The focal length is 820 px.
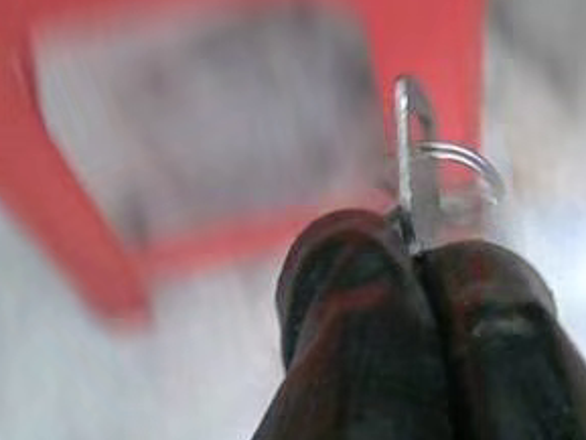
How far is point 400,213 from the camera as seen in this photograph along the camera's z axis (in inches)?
3.98

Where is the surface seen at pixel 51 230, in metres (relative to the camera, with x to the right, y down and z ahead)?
(-0.152, 0.007, 0.538)

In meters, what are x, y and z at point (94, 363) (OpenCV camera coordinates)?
(-0.170, 0.124, 0.721)

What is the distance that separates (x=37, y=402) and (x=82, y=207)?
26.9 centimetres

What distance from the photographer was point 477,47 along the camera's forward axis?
1.496ft

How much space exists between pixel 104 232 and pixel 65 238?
0.024 meters

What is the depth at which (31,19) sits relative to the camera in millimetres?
351

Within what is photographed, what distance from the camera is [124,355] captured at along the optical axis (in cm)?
72.1

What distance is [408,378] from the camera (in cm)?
6.2

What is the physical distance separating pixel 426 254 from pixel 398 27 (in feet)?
1.017

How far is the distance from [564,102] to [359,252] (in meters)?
0.754

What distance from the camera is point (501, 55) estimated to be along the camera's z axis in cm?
80.9

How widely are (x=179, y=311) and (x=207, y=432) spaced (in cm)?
11.0

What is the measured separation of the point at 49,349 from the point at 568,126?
1.692 ft

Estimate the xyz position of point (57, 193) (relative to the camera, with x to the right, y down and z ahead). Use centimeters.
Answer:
(-13.7, -1.5, 49.9)

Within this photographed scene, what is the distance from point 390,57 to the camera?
405mm

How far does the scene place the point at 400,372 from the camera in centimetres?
6.2

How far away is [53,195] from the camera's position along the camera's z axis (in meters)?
0.500
